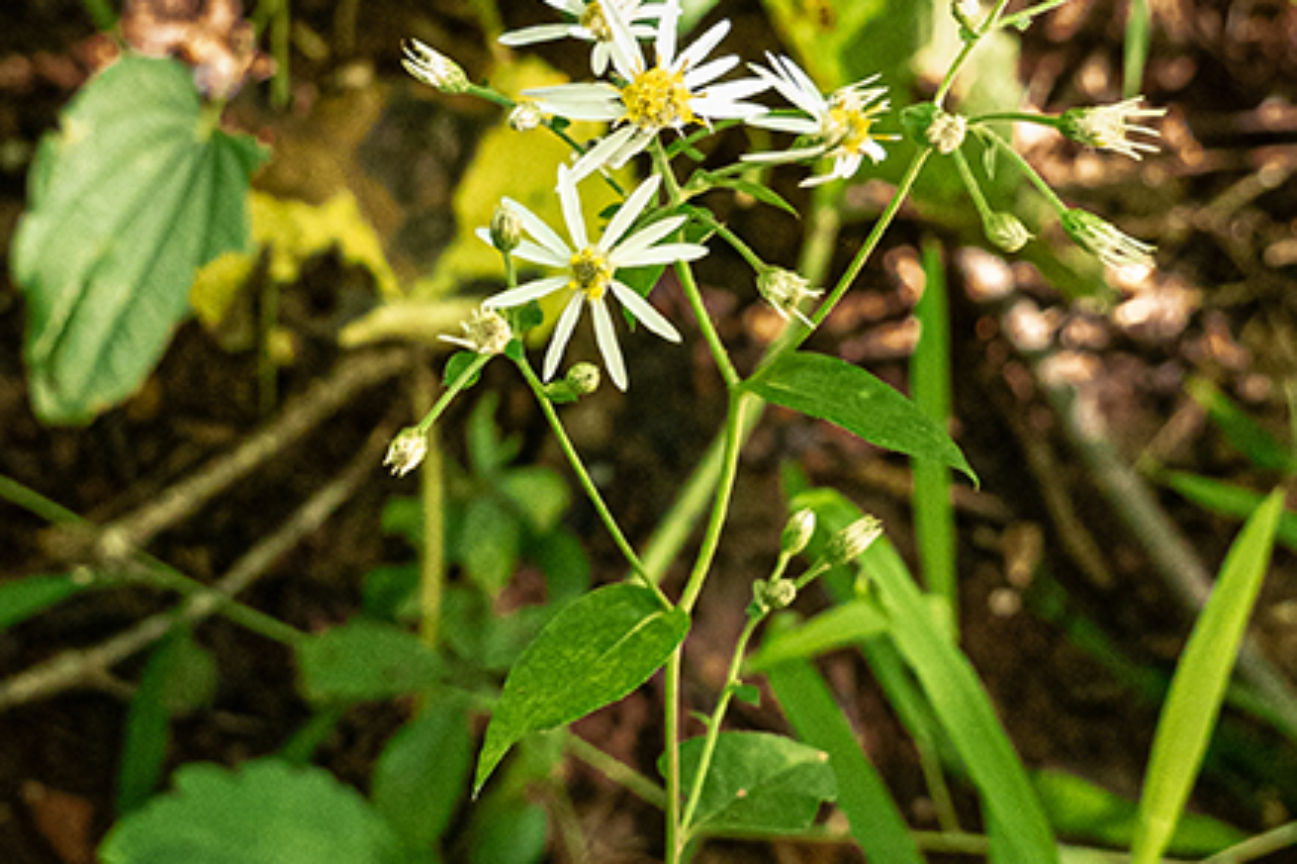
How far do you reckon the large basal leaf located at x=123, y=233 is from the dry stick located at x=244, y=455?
Best guess: 4.4 centimeters.
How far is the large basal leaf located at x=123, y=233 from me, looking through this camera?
The large basal leaf located at x=123, y=233 sits about 25.4 centimeters away.
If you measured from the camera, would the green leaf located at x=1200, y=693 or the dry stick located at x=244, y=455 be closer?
The green leaf is in front.
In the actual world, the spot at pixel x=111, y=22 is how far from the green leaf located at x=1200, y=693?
Around 20.4 centimeters, point to point.
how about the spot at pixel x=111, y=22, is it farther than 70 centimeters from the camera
no
